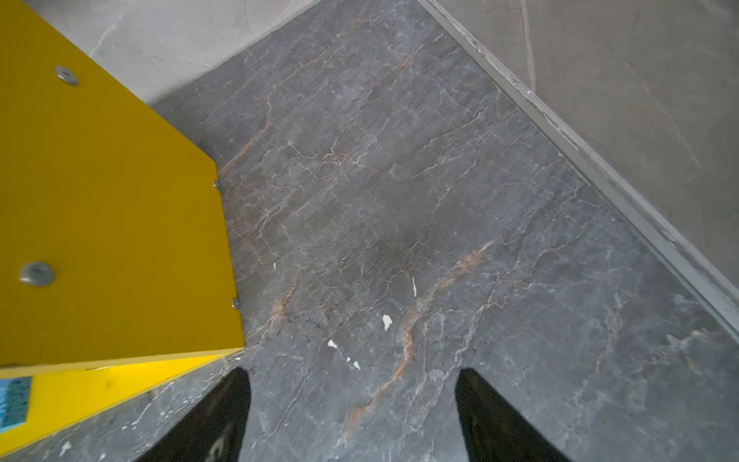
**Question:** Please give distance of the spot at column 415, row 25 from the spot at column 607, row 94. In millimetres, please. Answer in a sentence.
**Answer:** The 3D distance between the spot at column 415, row 25 and the spot at column 607, row 94 comes to 197 mm.

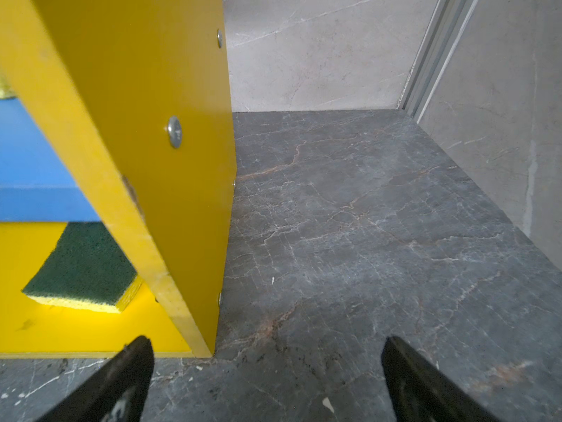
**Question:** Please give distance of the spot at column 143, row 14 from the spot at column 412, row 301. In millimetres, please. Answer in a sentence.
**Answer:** The 3D distance between the spot at column 143, row 14 and the spot at column 412, row 301 comes to 232 mm.

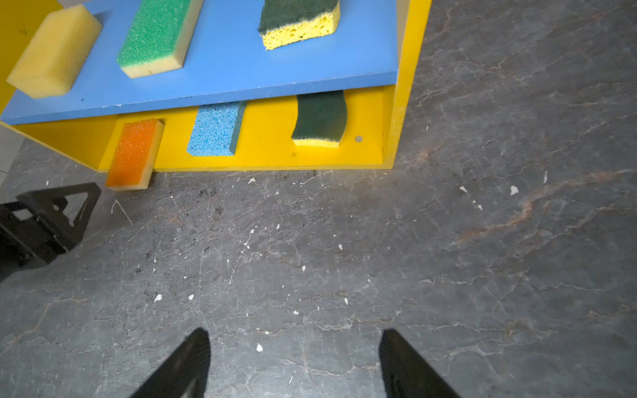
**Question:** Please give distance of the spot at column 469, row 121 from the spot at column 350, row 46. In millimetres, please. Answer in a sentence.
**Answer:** The 3D distance between the spot at column 469, row 121 and the spot at column 350, row 46 comes to 202 mm.

